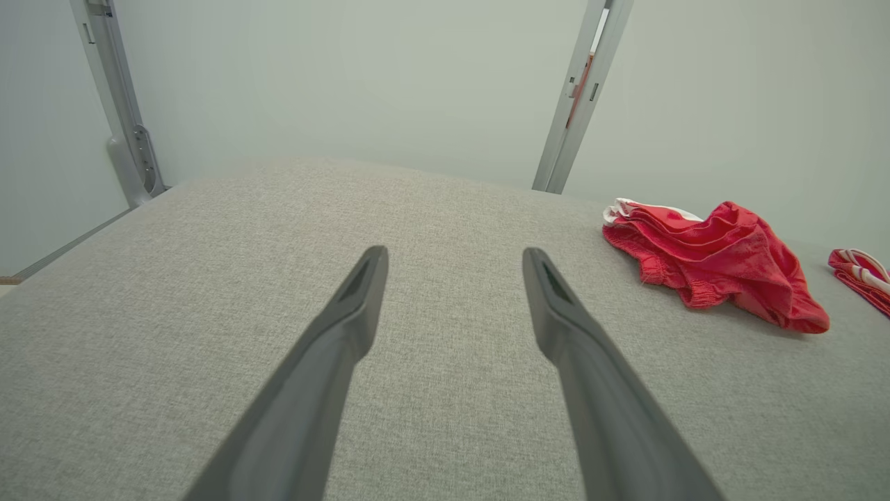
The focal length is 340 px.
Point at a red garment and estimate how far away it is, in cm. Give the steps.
Location: (718, 258)
Endpoints: (709, 306), (732, 202)
Span in the image = sqrt((732 - 709)^2 + (306 - 202)^2) = 107 px
Actual span ≈ 9.3 cm
Depth = focal length * actual span / span in the image = 340 * 9.3 / 107 = 29.6 cm
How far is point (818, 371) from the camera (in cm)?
26.2
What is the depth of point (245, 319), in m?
0.230
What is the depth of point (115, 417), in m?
0.171
